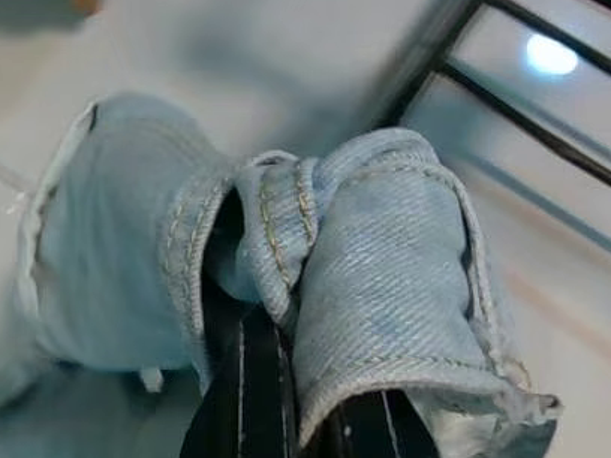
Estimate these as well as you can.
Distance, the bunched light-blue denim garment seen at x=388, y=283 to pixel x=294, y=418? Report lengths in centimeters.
2.3
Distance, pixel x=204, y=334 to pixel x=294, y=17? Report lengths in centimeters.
83.7
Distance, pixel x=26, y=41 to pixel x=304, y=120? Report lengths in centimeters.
41.1
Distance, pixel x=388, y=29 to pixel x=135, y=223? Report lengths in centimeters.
82.3
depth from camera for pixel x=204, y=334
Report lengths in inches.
4.1
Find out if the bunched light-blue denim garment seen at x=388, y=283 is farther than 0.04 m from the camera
yes
